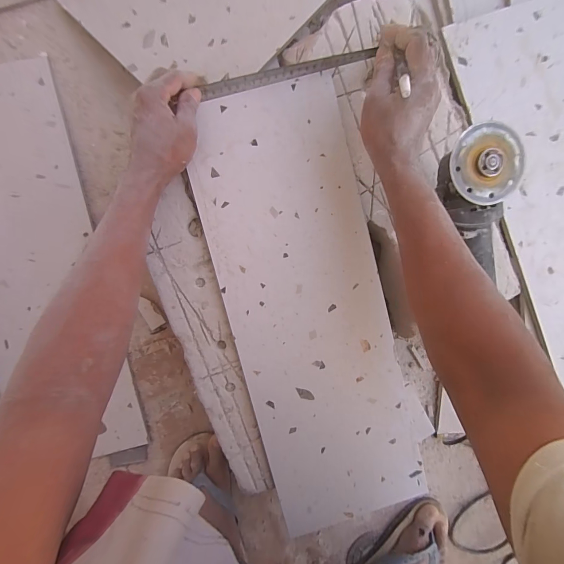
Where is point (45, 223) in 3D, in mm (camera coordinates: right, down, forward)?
(-344, -85, 454)

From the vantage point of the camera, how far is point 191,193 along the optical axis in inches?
15.44

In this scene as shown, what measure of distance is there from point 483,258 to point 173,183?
1.282ft

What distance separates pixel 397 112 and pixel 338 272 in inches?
7.46

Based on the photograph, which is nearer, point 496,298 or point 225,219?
point 496,298

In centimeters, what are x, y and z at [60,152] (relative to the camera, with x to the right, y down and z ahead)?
(-31.8, -18.7, 44.9)

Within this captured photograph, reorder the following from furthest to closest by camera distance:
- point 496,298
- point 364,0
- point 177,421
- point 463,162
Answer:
point 177,421, point 364,0, point 463,162, point 496,298

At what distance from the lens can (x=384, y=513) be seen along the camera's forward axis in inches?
22.22

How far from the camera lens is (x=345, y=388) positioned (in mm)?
424

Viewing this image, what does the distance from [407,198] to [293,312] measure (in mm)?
191

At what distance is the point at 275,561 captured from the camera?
1.798ft

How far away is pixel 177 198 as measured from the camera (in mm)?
391

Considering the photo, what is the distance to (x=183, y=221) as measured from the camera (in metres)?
0.40

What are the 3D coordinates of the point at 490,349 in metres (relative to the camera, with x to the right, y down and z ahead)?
(0.179, 0.058, 0.268)

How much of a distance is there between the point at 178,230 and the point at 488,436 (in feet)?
1.25

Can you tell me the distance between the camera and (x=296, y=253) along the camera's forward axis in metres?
0.41

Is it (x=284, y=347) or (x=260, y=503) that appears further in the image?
(x=260, y=503)

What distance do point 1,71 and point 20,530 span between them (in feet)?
1.81

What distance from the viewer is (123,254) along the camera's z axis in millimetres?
316

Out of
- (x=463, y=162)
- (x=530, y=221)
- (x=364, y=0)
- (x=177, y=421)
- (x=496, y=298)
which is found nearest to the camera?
(x=496, y=298)

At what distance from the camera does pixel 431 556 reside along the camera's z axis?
0.53 meters

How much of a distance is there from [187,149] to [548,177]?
50.3 centimetres

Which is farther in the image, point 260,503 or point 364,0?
point 260,503
